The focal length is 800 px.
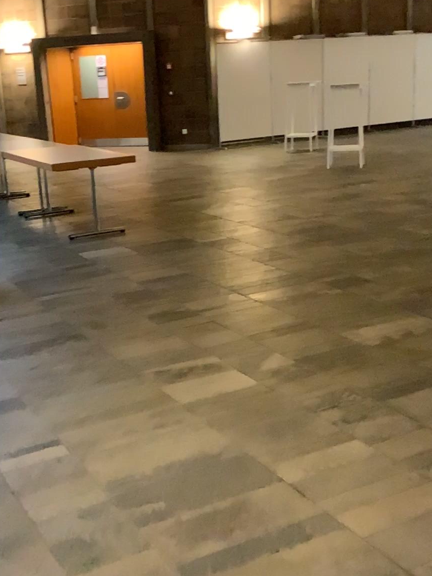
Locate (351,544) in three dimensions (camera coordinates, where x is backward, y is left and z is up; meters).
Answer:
(-2.57, -0.43, -0.82)

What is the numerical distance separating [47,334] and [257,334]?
125 centimetres

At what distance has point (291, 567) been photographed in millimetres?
2469

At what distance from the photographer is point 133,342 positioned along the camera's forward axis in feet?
14.9

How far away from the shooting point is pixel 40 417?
360 centimetres

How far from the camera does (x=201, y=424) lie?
3.48 metres

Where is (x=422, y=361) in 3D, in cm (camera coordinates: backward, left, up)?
(-405, -104, -37)

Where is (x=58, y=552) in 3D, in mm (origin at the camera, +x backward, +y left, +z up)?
(-2581, 513, -863)

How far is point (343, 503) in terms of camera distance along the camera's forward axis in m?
2.81

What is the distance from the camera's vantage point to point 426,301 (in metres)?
4.95

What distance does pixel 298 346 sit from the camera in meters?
4.36

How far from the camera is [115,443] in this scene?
3333 millimetres

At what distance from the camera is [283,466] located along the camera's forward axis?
309 cm
